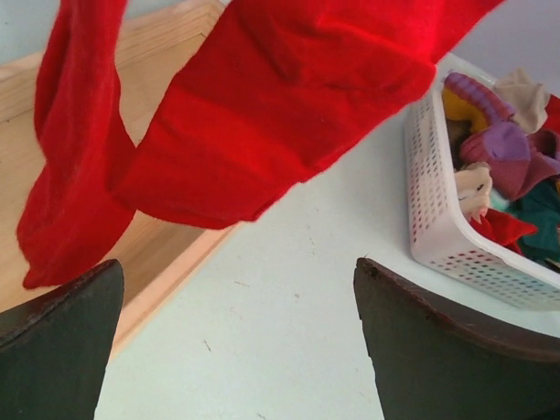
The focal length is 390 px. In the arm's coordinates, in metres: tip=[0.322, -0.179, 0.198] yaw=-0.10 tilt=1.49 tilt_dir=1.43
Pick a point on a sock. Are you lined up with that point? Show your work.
Sock: pixel (306, 68)
Going straight down, the gripper lands at: (150, 377)
Error right in the picture ~ -0.008 m, ignoring height (the point only appears right of the landing spot because of the viewpoint)
Error up in the picture ~ 0.020 m
Picture right, in the arm's axes = (cos(yaw), sin(yaw)) = (cos(-0.10), sin(-0.10)) = (0.995, -0.100)
Picture up, in the arm's axes = (-sin(yaw), cos(yaw)) = (0.100, 0.995)
Move = error right * picture right + error up * picture up = -0.008 * (0.995, -0.100) + 0.020 * (0.100, 0.995) = (-0.006, 0.021) m
Goal = tip + move = (0.322, -0.179) + (-0.006, 0.021) = (0.316, -0.158) m
Distance to move = sqrt((-0.006)**2 + 0.021**2) = 0.022 m
Lined up (within 0.02 m)? 0.022 >= 0.02, so no
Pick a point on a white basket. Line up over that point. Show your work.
White basket: pixel (449, 247)
Going straight down, the gripper lands at: (150, 377)
Error right in the picture ~ 0.278 m
Error up in the picture ~ 0.133 m
Picture right, in the arm's axes = (cos(yaw), sin(yaw)) = (cos(-0.10), sin(-0.10)) = (0.995, -0.100)
Picture up, in the arm's axes = (-sin(yaw), cos(yaw)) = (0.100, 0.995)
Move = error right * picture right + error up * picture up = 0.278 * (0.995, -0.100) + 0.133 * (0.100, 0.995) = (0.290, 0.105) m
Goal = tip + move = (0.322, -0.179) + (0.290, 0.105) = (0.612, -0.074) m
Distance to move = sqrt(0.290**2 + 0.105**2) = 0.308 m
Already lined up (within 0.02 m)? 0.308 >= 0.02, so no
